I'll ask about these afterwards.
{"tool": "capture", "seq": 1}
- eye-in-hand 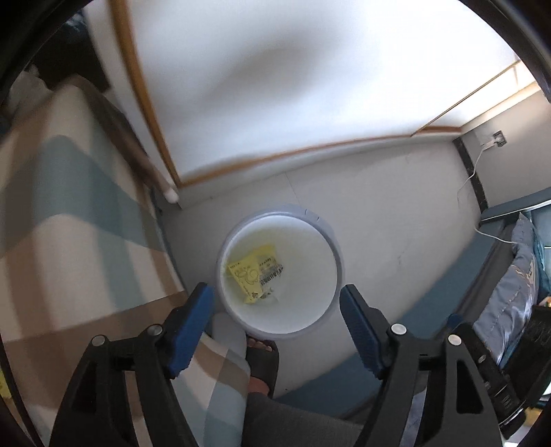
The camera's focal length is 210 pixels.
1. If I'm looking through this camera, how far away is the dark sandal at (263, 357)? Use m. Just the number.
0.434
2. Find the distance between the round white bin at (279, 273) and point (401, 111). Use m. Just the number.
0.495
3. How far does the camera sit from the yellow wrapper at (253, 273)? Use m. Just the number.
0.456
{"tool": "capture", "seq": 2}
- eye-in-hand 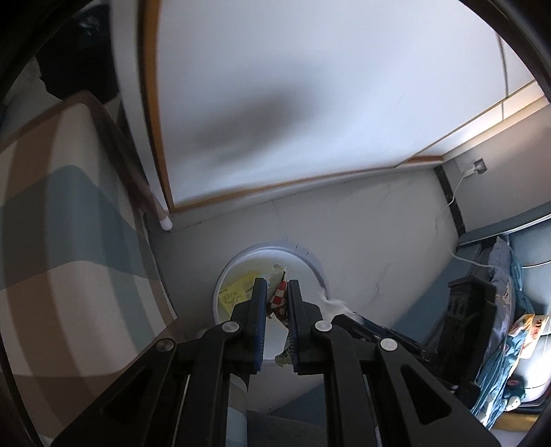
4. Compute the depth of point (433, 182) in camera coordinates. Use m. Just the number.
1.032
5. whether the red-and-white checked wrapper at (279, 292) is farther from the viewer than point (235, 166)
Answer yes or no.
no
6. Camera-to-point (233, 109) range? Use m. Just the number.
0.190
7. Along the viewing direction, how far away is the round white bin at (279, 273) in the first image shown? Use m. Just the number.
0.481
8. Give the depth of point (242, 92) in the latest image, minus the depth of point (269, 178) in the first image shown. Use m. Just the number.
-0.386
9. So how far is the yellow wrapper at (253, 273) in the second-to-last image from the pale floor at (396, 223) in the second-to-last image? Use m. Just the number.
0.507
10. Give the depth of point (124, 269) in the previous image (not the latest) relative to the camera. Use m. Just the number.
0.144
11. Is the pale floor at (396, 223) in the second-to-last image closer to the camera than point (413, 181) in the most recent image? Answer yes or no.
yes
